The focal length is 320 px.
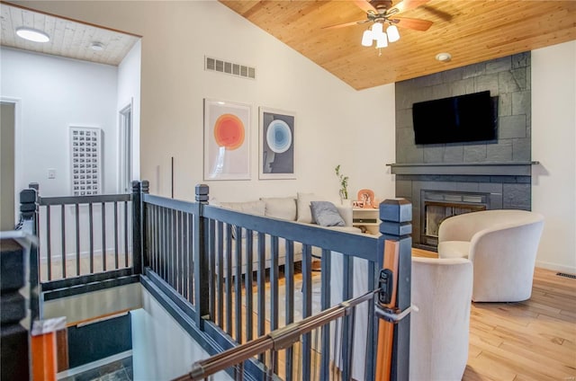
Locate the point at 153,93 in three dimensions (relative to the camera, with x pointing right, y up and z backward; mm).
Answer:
(-1551, 1115, -3717)

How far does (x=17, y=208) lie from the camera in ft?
8.66

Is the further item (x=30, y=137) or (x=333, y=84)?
(x=333, y=84)

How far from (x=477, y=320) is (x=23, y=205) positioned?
3788 mm

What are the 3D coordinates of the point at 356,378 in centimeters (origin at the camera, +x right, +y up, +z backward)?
(42, -116, -199)

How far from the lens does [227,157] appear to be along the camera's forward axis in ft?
14.1

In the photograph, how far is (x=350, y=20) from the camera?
12.9ft

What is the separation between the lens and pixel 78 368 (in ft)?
3.22

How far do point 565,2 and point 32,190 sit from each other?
511 centimetres

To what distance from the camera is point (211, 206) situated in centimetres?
213

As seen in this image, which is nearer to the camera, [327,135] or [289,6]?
[289,6]

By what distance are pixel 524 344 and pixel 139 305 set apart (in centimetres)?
343

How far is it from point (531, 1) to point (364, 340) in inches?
142

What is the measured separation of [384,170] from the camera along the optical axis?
18.8 ft

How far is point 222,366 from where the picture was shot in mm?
739

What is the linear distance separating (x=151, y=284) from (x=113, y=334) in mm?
709

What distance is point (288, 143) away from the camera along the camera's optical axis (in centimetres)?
498

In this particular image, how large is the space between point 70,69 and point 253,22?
2519 mm

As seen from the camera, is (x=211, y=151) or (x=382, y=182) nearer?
(x=211, y=151)

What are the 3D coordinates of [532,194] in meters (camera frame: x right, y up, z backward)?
(3.10, -0.05, -4.09)

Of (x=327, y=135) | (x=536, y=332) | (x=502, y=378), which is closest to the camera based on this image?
(x=502, y=378)

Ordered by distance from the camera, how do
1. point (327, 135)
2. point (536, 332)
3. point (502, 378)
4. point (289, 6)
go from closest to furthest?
point (502, 378)
point (536, 332)
point (289, 6)
point (327, 135)

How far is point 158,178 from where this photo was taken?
3783 millimetres
